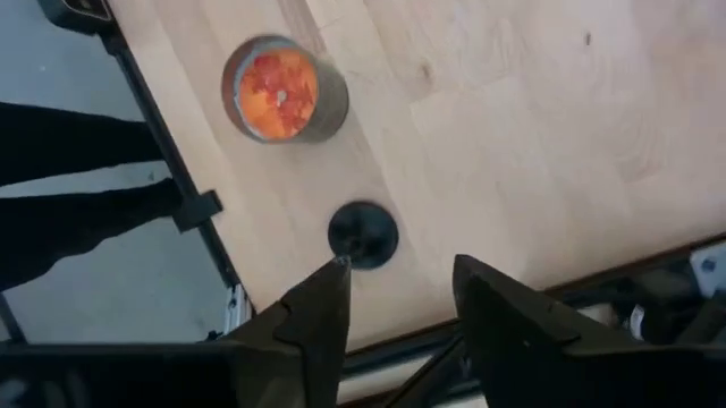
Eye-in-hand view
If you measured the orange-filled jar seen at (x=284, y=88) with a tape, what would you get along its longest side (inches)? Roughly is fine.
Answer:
approximately 4 inches
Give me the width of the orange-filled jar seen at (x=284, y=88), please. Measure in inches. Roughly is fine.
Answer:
approximately 3 inches
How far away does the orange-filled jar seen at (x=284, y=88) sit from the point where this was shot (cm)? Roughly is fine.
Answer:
approximately 27 centimeters
